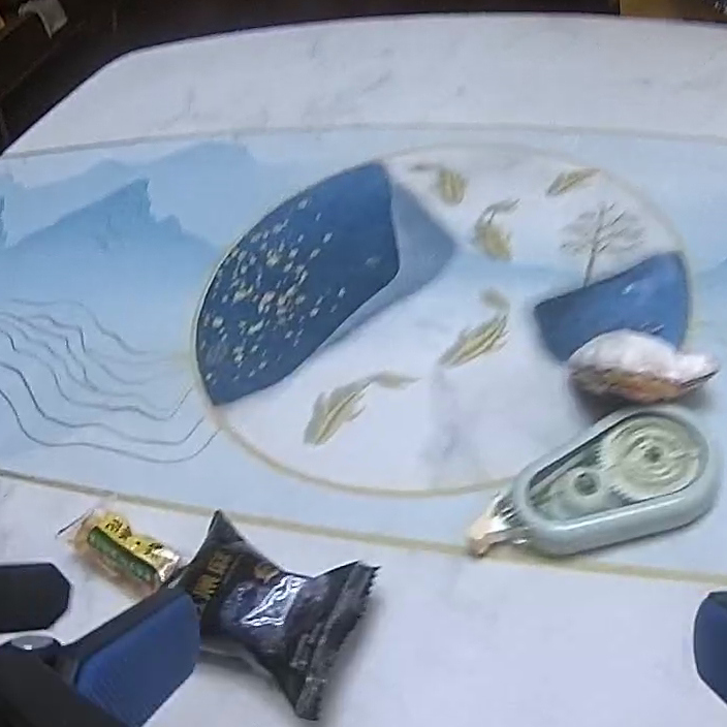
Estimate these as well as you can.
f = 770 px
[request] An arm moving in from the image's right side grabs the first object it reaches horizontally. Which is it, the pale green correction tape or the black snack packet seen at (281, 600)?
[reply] the pale green correction tape
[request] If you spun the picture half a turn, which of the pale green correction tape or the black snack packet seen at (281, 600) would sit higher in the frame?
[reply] the black snack packet
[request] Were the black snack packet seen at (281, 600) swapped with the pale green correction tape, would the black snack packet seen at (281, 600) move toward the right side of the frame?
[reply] yes
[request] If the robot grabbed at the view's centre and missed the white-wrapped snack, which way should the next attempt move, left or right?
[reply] right
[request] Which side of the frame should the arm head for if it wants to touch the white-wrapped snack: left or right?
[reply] right
